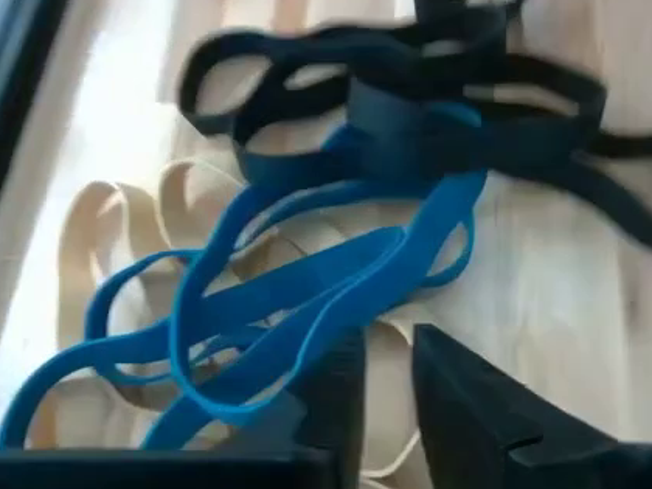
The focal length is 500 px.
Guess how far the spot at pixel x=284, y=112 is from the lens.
220mm

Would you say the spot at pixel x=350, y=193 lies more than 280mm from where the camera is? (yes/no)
no

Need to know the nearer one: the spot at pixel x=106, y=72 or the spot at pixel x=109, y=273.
the spot at pixel x=109, y=273

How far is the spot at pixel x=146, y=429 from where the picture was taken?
176mm

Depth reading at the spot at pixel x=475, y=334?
179mm

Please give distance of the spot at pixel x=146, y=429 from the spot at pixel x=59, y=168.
140mm

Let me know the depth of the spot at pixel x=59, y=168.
248mm

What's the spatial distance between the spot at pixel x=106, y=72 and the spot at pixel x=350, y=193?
156mm

